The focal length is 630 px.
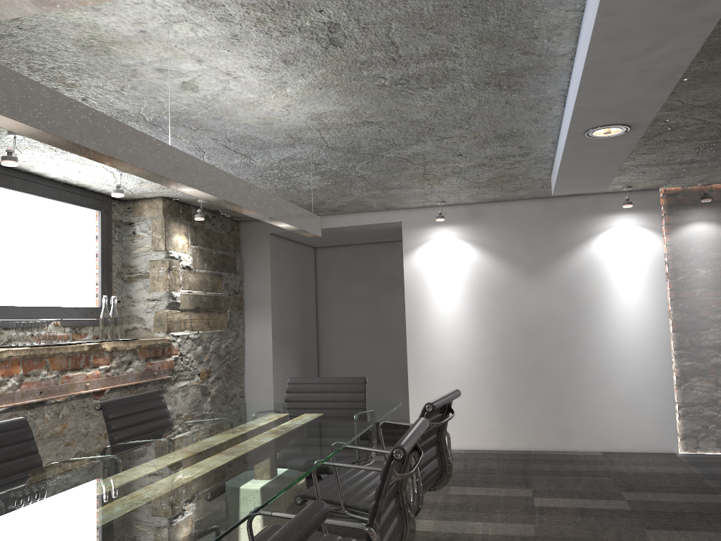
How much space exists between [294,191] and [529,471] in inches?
107

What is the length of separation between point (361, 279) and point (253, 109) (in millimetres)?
4409

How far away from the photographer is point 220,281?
5656 mm

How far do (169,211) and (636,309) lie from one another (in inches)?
152

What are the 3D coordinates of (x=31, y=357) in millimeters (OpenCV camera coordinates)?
(-1771, 471, 3423)

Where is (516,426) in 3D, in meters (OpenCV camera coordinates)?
(1.33, 1.33, 5.42)

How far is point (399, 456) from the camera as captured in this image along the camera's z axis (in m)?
1.60

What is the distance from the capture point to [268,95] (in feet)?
9.14

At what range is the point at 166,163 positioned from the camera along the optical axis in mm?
2020

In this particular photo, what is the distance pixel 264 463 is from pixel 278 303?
4232 millimetres

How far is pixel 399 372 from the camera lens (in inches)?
279

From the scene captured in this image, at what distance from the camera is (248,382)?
6052 mm

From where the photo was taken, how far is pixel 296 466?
1983 millimetres

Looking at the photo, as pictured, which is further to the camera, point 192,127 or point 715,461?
point 715,461

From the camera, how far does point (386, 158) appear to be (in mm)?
3956

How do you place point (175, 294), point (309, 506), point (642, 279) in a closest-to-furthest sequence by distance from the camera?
point (309, 506)
point (175, 294)
point (642, 279)

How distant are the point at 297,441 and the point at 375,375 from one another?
4.79m

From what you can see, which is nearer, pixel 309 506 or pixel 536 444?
pixel 309 506

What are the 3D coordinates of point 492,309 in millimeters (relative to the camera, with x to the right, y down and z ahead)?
(1148, 337, 5532)

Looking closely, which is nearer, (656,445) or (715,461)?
(715,461)

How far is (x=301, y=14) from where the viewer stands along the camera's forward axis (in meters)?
2.06

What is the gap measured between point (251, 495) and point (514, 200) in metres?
4.38

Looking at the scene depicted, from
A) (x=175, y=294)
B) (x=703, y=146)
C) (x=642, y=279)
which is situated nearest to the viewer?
(x=703, y=146)
